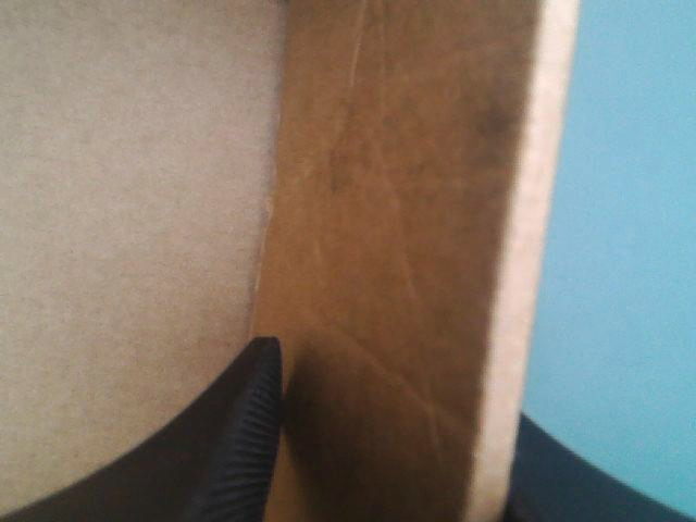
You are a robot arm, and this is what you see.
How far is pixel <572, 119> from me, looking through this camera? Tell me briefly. The depth of pixel <572, 119> is 0.155 m.
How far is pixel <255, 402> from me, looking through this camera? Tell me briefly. The depth of pixel <255, 402> is 0.093 m.
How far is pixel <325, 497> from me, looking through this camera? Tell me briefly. The depth of pixel <325, 497> is 0.099 m.
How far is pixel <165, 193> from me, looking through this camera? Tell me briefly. The depth of pixel <165, 193> is 0.148 m.
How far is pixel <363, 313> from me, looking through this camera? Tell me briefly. The depth of pixel <363, 313> is 0.089 m.
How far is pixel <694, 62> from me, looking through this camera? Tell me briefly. The depth of pixel <694, 62> is 0.155 m.
